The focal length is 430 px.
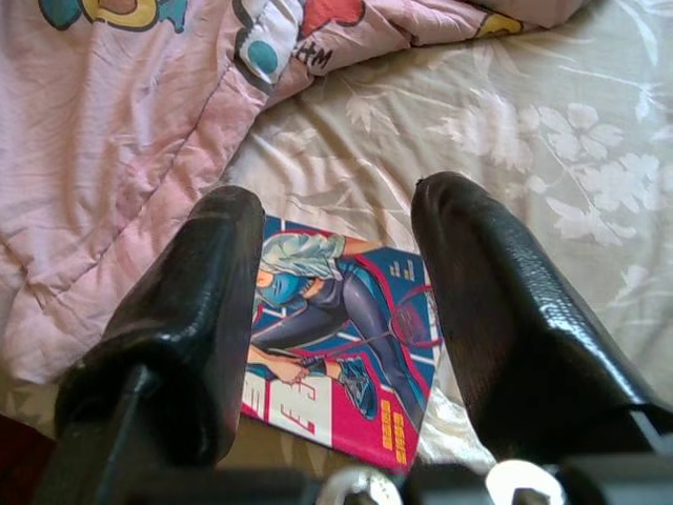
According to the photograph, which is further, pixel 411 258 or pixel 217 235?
pixel 411 258

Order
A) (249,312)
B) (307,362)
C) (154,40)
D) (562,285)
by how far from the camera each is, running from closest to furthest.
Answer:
(562,285) → (249,312) → (307,362) → (154,40)

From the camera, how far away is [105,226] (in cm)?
32.3

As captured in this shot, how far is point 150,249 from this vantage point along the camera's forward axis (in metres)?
0.322

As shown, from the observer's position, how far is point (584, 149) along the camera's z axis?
15.03 inches

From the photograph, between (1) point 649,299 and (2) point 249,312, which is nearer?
(2) point 249,312

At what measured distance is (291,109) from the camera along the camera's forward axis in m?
0.407

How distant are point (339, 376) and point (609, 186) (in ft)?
0.934

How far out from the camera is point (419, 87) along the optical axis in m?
0.420

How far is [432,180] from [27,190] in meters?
0.341

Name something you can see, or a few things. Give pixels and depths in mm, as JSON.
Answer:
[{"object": "magazine", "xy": [337, 336], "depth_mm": 298}]

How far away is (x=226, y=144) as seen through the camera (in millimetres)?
352

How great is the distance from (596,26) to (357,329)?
1.419 feet

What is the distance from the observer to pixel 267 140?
391 millimetres

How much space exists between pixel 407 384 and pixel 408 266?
8.5cm

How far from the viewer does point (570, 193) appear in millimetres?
361

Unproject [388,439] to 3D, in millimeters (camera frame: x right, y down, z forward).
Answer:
(34, 122, 266)

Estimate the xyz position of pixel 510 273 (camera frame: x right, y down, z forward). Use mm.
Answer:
(26, 4, 62)
